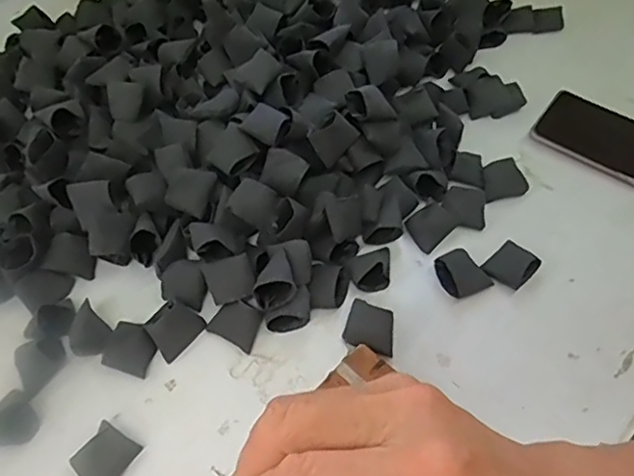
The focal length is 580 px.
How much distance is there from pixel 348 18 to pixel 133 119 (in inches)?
9.34

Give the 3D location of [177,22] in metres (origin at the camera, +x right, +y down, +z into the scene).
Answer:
(-0.163, -0.252, 0.676)

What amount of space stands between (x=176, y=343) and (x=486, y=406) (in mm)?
241

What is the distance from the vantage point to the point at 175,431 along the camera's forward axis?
16.65 inches

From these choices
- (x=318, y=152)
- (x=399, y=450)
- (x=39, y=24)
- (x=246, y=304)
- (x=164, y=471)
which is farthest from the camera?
(x=39, y=24)

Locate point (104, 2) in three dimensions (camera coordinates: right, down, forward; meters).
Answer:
(-0.266, -0.295, 0.724)

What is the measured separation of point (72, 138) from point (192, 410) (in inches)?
11.22

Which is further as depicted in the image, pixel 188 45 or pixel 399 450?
pixel 188 45

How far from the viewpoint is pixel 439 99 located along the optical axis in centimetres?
59.5

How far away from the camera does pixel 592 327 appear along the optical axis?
0.456 meters

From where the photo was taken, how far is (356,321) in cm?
45.5

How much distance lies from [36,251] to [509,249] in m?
0.399

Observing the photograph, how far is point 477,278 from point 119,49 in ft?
1.414

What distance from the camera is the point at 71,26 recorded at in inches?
27.76

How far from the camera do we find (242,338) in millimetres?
455

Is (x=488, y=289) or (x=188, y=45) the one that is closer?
(x=488, y=289)

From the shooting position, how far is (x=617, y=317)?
0.463 meters

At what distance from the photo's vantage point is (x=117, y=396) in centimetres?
43.7

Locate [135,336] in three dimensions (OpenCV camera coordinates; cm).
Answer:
(-14.3, 7.8, 45.5)

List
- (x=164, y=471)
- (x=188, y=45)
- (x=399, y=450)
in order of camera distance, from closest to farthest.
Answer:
(x=399, y=450), (x=164, y=471), (x=188, y=45)

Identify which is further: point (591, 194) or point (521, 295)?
point (591, 194)

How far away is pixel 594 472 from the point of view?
20.3 cm
